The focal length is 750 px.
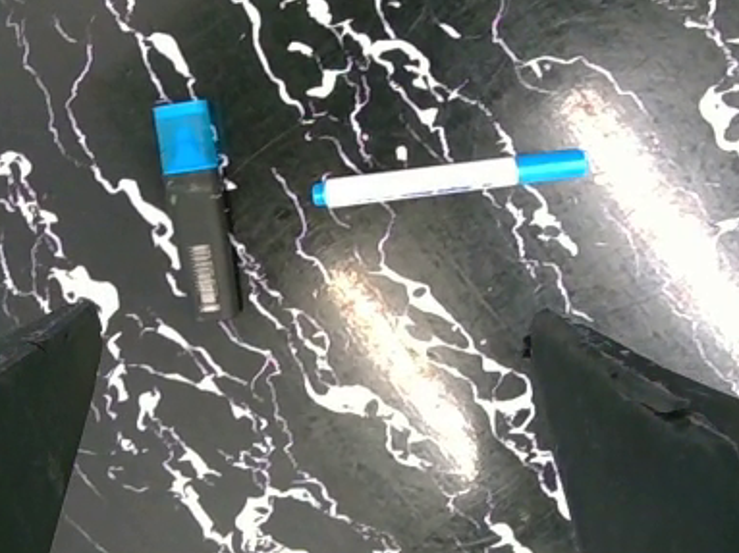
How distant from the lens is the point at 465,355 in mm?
364

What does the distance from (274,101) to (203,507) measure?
21.1 centimetres

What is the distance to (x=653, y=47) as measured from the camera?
0.329 m

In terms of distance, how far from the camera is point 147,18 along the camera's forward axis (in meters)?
0.350

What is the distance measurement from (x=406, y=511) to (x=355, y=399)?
0.201ft

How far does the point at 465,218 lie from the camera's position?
0.351m

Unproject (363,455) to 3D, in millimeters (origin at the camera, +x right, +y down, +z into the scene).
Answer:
(-4, 88, 378)

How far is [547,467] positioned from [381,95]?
0.632 feet

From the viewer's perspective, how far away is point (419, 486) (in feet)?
1.240

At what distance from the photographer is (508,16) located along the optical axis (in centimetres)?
33.3

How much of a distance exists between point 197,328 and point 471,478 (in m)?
0.153

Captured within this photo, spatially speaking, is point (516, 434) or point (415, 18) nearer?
point (415, 18)

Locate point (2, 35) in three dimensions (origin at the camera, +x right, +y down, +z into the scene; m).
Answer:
(-0.185, -0.121, 0.359)

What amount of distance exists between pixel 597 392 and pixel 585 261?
242mm

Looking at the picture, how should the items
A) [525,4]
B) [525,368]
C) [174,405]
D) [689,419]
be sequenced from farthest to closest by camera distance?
[174,405]
[525,368]
[525,4]
[689,419]

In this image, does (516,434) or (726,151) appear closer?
(726,151)

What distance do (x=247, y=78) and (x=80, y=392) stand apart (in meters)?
0.244

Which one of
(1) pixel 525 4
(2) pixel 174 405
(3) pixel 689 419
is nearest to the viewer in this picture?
(3) pixel 689 419

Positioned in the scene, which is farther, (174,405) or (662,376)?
(174,405)

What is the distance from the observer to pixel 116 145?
36.3cm

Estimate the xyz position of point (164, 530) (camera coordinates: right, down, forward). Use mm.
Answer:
(-108, 133, 398)

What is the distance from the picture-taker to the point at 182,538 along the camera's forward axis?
1.306 feet

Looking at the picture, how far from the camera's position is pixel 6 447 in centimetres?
10.4
